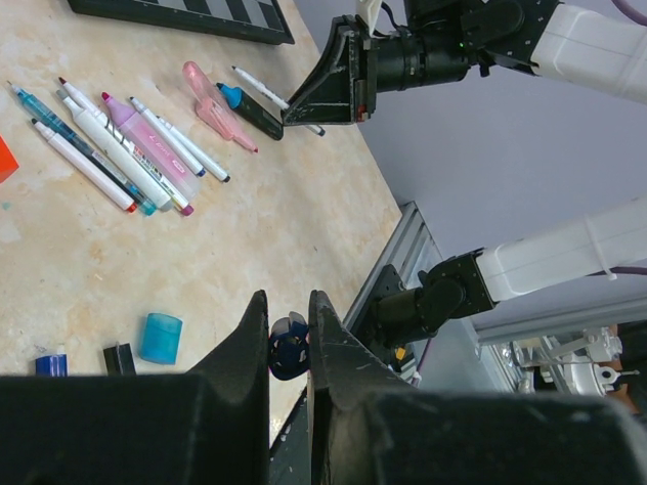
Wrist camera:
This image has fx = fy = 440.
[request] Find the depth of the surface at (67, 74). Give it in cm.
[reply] It's 30.8 centimeters away.
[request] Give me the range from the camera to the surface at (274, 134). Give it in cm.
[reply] Around 49.5 centimeters.
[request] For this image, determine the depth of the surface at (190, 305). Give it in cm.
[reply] Close to 33.9 centimeters.
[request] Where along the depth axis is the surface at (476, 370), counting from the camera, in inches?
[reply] The surface at (476, 370) sits about 32.0 inches away.
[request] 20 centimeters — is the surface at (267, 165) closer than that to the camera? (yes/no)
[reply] No
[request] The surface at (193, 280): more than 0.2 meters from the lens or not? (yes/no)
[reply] Yes
